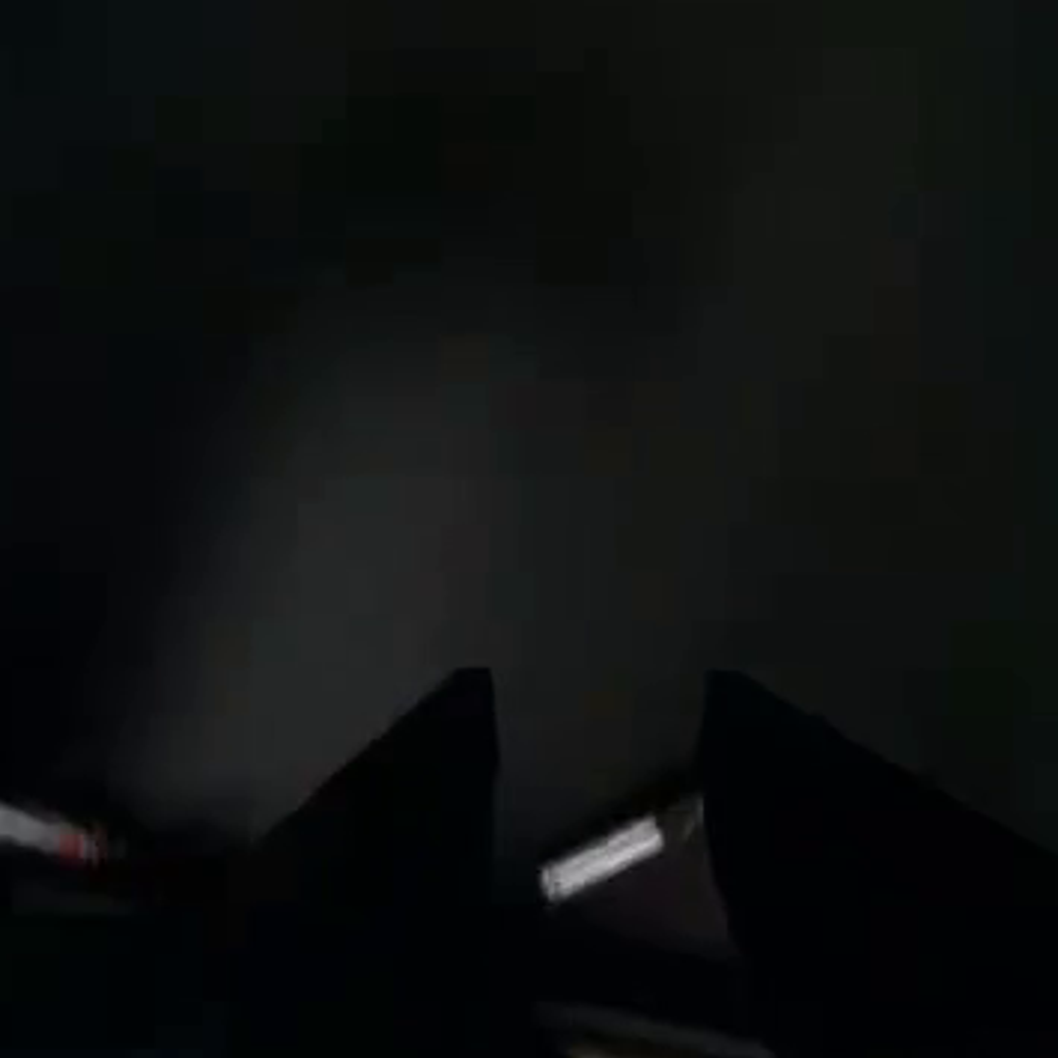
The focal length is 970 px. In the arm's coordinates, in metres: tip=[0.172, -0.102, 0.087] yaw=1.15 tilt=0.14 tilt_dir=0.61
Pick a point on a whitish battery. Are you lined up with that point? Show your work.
Whitish battery: pixel (615, 853)
Going straight down, the gripper lands at: (491, 456)
Gap right in the image: about 0.029 m
Gap up in the image: about -0.101 m
Image right, in the arm's axes = (cos(yaw), sin(yaw)) = (cos(1.15), sin(1.15)) = (0.408, 0.913)
Image up, in the arm's axes = (-sin(yaw), cos(yaw)) = (-0.913, 0.408)
Move = gap right * image right + gap up * image up = 0.029 * (0.408, 0.913) + (-0.101) * (-0.913, 0.408) = (0.104, -0.015) m
Goal = tip + move = (0.172, -0.102) + (0.104, -0.015) = (0.276, -0.117) m
Length of the move = sqrt(0.104^2 + (-0.015)^2) = 0.105 m
Lined up (within 0.02 m)? 0.105 >= 0.02, so no
